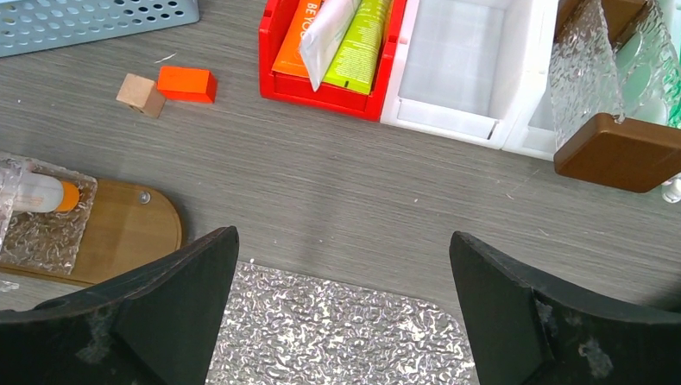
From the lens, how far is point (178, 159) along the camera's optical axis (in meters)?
0.39

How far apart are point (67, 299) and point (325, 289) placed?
0.29 meters

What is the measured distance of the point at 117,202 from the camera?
35.5 centimetres

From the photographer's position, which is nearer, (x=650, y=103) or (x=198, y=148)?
(x=650, y=103)

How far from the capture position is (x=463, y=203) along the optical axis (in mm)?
375

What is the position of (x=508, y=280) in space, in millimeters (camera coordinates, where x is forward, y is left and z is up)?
(95, -43, -23)

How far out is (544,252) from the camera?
0.36 m

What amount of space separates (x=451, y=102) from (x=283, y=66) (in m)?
0.18

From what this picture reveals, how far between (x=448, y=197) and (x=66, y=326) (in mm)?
351

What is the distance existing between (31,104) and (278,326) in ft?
1.16

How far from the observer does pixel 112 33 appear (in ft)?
1.32

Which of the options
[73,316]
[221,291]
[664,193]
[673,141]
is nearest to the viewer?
[73,316]

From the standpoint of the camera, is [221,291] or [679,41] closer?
[221,291]

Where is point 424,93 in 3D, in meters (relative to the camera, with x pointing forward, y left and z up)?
(0.394, -0.089, 0.105)

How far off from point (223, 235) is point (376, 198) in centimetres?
25.3

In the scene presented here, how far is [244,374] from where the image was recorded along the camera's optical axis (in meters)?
0.35

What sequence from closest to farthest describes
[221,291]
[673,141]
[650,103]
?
[221,291] < [673,141] < [650,103]

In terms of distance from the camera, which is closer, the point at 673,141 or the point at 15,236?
the point at 673,141

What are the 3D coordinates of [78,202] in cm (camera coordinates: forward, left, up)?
(35.1, 24.4, -0.9)

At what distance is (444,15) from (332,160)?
0.681ft

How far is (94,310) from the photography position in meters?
0.07

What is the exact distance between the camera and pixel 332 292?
360 millimetres

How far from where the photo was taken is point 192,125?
0.40 m
